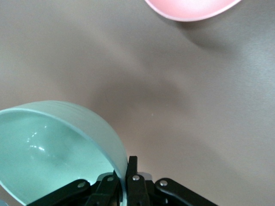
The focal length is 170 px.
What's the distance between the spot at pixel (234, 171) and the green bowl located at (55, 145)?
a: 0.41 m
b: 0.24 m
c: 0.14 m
b
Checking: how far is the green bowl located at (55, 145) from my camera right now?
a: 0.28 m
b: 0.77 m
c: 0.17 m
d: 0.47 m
c
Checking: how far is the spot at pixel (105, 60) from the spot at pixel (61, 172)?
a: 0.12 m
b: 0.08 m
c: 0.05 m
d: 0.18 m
d
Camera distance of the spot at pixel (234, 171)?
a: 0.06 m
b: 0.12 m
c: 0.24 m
c
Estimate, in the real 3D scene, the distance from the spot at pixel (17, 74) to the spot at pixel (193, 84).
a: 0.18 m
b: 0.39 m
b
